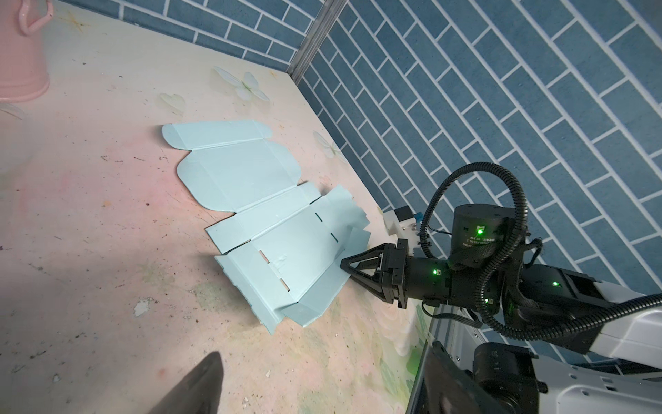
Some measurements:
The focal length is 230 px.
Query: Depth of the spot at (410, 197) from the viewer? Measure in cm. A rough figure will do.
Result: 65 centimeters
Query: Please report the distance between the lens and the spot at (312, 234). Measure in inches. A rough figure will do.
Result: 16 inches
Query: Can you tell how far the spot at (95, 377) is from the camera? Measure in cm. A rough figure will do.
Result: 17 centimeters
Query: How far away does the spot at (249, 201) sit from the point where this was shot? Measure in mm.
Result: 353 millimeters
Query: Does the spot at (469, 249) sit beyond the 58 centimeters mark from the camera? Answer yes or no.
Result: no
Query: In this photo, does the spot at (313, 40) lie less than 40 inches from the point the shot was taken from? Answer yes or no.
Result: yes
